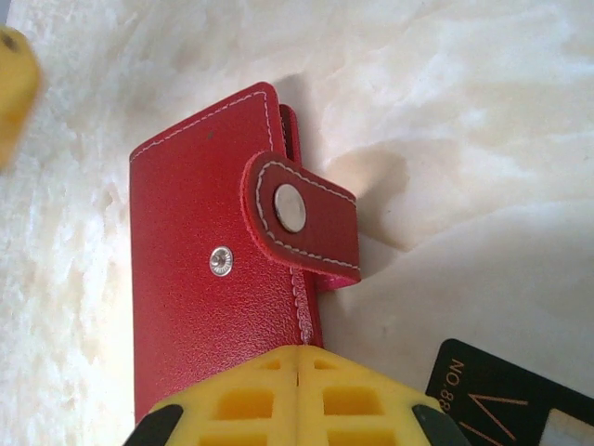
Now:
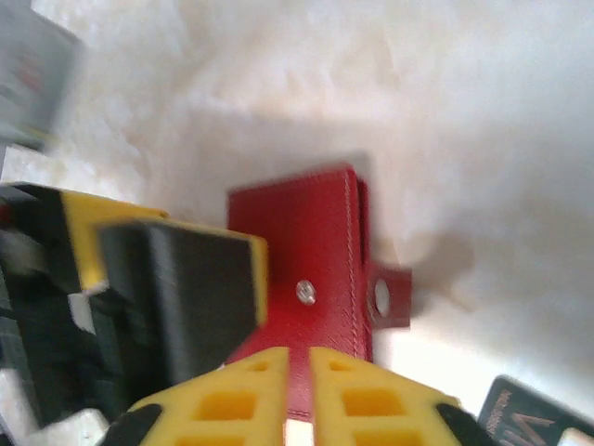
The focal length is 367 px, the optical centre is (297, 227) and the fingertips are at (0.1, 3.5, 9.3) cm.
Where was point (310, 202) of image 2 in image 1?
[224, 135]
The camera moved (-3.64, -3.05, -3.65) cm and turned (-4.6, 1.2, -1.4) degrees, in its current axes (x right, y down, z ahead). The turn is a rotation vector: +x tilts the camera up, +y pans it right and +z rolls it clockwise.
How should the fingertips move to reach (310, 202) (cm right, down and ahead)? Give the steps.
Match in image 1: (224, 135)
Lens distortion: small
Corrected for the turn = (224, 135) rotated by (4.6, -1.2, 1.4) degrees = (217, 101)
Shift in y = 101 - 202 = -101 px
Pixels from centre = 101 - 227 = -126 px
Depth = (focal length × move down - pixels from centre × move ahead) / shift = (367 × (-3.05) - (-126) × (-3.65)) / (-101) = (-1119.35 - 459.9) / (-101) = -1579.25 / (-101) = 15.6 cm
Right of the camera = (x - centre x) × depth / focal length = (310 - 297) × 15.6 / 367 = 0.6 cm
Down from the camera = (y - centre y) × depth / focal length = (202 - 227) × 15.6 / 367 = -1.1 cm
Offset = (right, down, depth) - fingertips = (0.6, -1.1, 15.6) - (0.1, 3.5, 9.3) = (0.5, -4.6, 6.3) cm
Is that point where the fingertips would close? no
